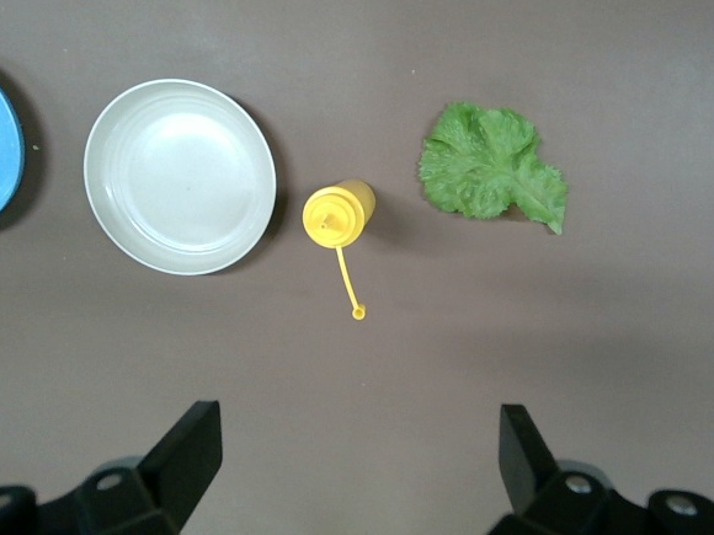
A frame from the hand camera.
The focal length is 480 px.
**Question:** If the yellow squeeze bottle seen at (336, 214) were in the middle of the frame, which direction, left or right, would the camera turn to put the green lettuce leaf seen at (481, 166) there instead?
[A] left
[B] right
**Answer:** B

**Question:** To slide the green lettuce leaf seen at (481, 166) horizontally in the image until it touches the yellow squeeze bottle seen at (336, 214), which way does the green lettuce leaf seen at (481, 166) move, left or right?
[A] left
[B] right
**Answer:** A

